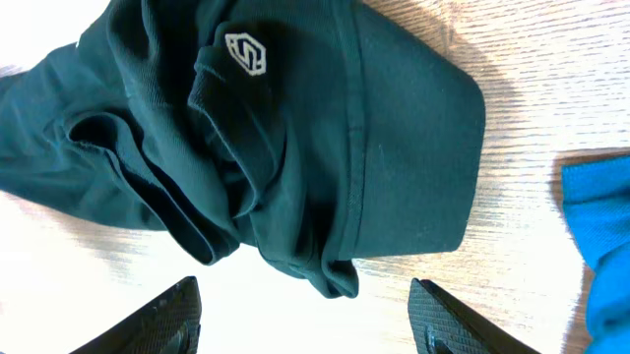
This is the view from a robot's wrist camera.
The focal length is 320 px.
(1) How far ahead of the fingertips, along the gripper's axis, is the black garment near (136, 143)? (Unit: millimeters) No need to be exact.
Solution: 127 millimetres
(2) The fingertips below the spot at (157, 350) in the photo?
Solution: no
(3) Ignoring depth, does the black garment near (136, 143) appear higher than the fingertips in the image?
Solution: yes
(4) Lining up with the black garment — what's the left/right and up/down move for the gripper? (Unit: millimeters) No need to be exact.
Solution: left by 116 millimetres / up by 4 millimetres
